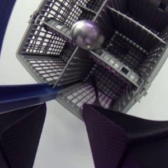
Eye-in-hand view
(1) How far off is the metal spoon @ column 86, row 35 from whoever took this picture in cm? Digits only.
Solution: 10.9
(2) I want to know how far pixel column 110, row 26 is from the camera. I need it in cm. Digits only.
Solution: 16.2
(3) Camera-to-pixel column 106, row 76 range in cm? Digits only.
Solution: 22.7
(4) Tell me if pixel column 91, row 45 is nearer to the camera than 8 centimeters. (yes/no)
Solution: No.
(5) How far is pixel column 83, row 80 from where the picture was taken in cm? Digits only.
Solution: 22.4
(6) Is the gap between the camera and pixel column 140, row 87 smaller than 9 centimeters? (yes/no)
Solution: No.
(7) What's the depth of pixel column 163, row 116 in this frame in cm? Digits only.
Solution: 20.5
